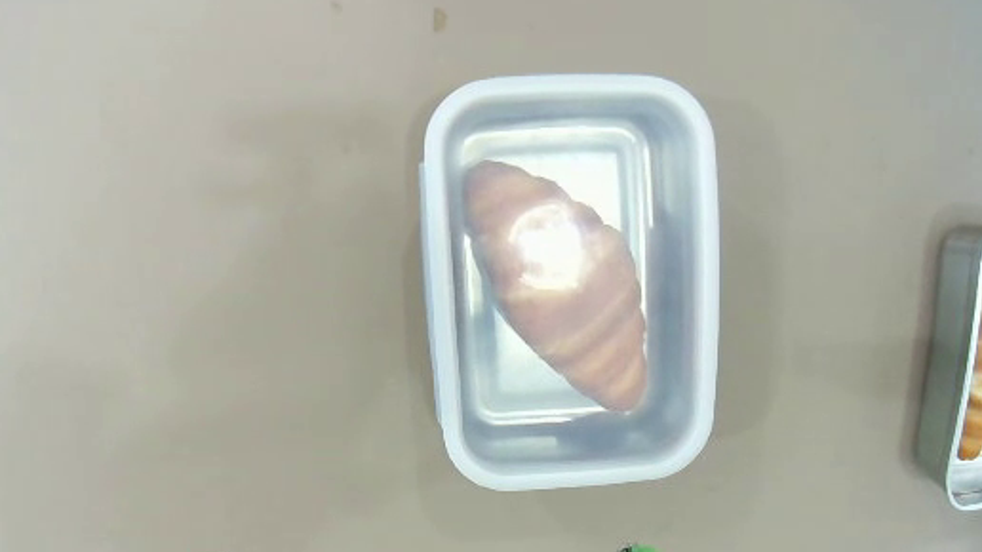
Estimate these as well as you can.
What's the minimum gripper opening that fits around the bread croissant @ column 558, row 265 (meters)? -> ~0.067 meters
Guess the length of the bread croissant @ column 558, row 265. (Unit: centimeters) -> ~12.9 centimeters
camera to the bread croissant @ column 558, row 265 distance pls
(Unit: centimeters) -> ~31.0 centimeters
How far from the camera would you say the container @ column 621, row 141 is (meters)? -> ~0.335 meters
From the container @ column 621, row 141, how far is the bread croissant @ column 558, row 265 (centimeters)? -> ~8.7 centimeters
